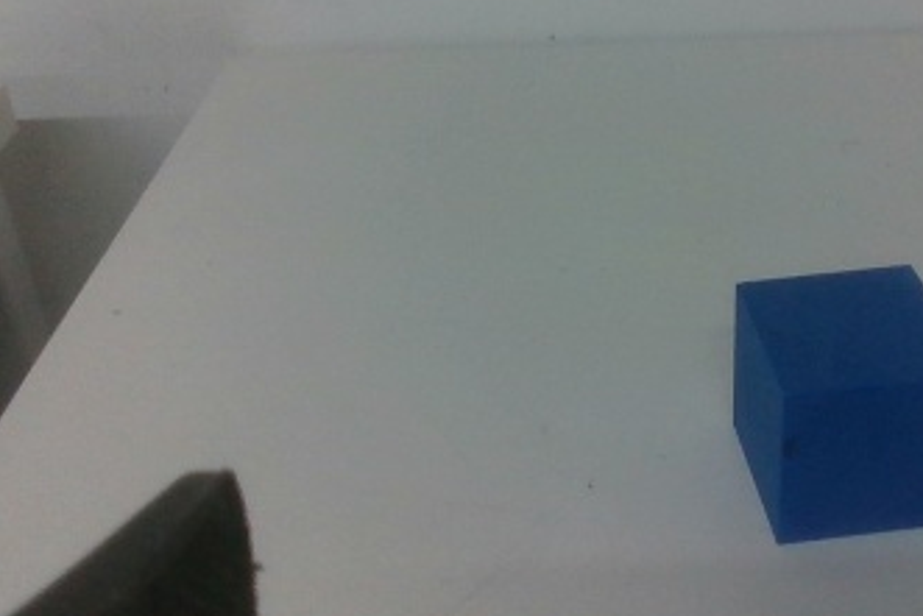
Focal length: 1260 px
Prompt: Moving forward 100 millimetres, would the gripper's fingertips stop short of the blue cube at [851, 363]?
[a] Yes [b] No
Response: a

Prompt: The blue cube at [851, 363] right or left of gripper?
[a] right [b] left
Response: a

